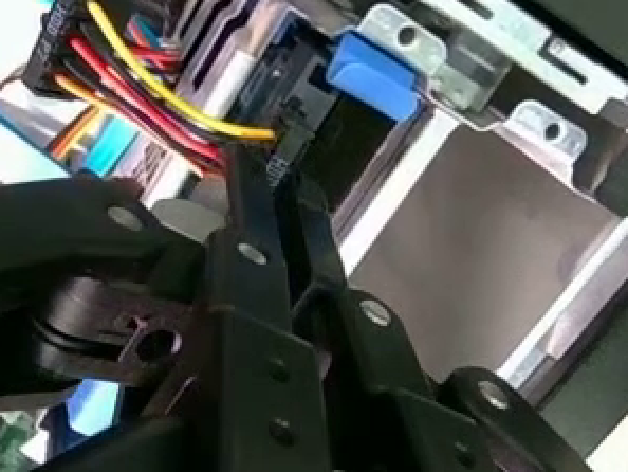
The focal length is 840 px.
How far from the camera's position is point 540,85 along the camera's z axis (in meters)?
0.16

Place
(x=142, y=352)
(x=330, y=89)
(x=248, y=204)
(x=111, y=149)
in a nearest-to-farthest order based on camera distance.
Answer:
(x=142, y=352), (x=248, y=204), (x=330, y=89), (x=111, y=149)

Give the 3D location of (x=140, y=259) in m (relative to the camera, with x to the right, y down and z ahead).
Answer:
(-0.024, 0.003, 0.113)

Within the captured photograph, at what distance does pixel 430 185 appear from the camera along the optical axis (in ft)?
0.94

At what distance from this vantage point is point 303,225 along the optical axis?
0.475 feet

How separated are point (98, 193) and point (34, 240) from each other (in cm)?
1.8

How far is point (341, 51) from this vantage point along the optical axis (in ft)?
0.50

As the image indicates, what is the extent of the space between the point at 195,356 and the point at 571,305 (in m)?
0.10

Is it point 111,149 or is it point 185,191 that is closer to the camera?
point 185,191

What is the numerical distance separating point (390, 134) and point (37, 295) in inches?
3.42

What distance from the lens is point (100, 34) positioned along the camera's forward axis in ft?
0.51

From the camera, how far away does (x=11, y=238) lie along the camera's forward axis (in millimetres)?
95

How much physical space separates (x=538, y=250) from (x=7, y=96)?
0.19 m

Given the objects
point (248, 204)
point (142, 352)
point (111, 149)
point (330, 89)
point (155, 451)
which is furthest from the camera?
point (111, 149)

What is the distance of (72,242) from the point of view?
10.2 cm

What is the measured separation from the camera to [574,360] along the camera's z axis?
0.17m

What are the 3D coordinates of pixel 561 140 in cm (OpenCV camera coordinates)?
(4.7, -1.8, 16.9)

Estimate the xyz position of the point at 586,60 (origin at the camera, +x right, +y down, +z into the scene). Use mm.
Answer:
(46, -30, 152)

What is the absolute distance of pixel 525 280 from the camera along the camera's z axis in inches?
8.44

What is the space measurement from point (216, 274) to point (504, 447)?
1.74 inches

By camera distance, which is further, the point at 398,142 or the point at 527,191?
the point at 527,191

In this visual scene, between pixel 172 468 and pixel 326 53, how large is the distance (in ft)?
0.32

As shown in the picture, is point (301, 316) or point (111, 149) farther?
point (111, 149)
